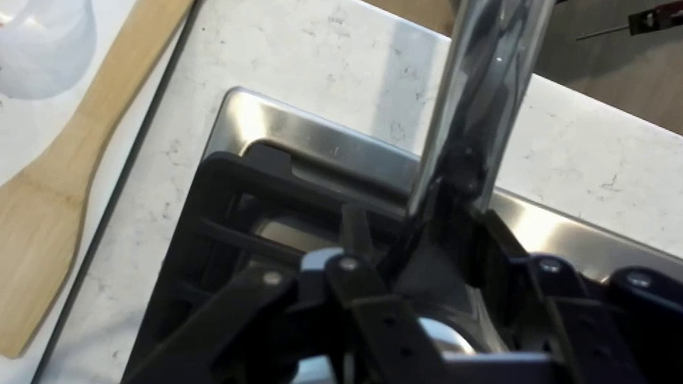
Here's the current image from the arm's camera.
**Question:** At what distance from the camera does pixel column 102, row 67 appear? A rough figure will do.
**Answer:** 27 cm.

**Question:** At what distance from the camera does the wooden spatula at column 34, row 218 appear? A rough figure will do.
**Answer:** 28 cm.

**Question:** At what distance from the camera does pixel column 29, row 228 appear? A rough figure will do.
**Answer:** 28 cm.

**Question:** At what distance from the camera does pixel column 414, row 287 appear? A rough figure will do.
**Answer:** 17 cm.

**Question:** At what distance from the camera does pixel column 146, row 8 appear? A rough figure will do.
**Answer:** 26 cm.

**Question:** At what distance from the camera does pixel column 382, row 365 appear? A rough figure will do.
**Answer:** 9 cm.

